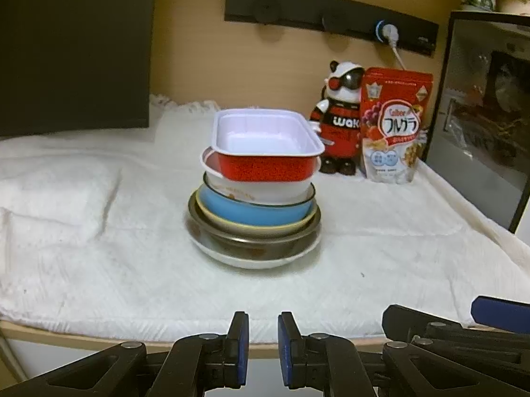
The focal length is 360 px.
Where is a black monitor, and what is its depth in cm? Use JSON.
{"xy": [35, 39], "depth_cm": 51.9}
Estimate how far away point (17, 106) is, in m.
0.57
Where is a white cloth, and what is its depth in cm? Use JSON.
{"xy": [66, 231], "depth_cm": 46.0}
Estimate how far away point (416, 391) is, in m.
0.07
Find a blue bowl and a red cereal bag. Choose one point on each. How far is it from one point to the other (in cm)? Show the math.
Blue bowl: pixel (250, 214), depth: about 38.9 cm
Red cereal bag: pixel (395, 96), depth: about 67.2 cm
Offset across the image: about 40.4 cm
Depth offset = 67.2 - 38.9 = 28.3 cm
Distance = sqrt(offset across the image^2 + depth offset^2) = sqrt(40.4^2 + 28.3^2) = 49.3 cm
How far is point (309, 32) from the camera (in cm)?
69.0
